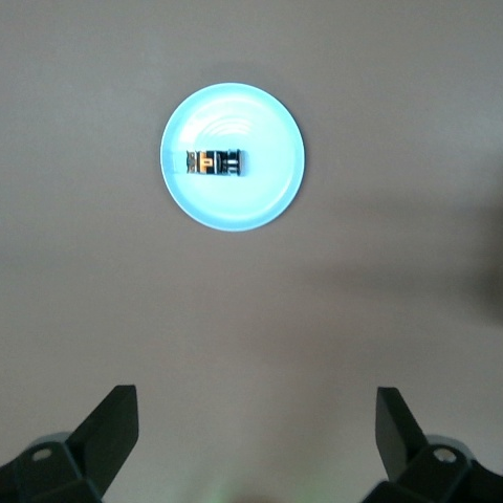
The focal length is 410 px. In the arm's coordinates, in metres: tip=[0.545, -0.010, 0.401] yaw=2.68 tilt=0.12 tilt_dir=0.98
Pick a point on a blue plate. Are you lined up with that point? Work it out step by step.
Blue plate: at (226, 115)
Where the gripper would land: (279, 241)
Gap right in the picture ≈ -0.064 m
Gap up in the picture ≈ 0.167 m
Picture right, in the arm's axes = (cos(yaw), sin(yaw)) = (cos(2.68), sin(2.68)) = (-0.895, 0.445)
Picture up, in the arm's axes = (-sin(yaw), cos(yaw)) = (-0.445, -0.895)
Move = gap right · picture right + gap up · picture up = -0.064 · (-0.895, 0.445) + 0.167 · (-0.445, -0.895) = (-0.017, -0.178) m
Target = tip + move = (0.545, -0.010) + (-0.017, -0.178) = (0.528, -0.188) m
Distance to move = √((-0.017)² + (-0.178)²) = 0.179 m
Lined up (within 0.02 m)? 0.179 ≥ 0.02, so no
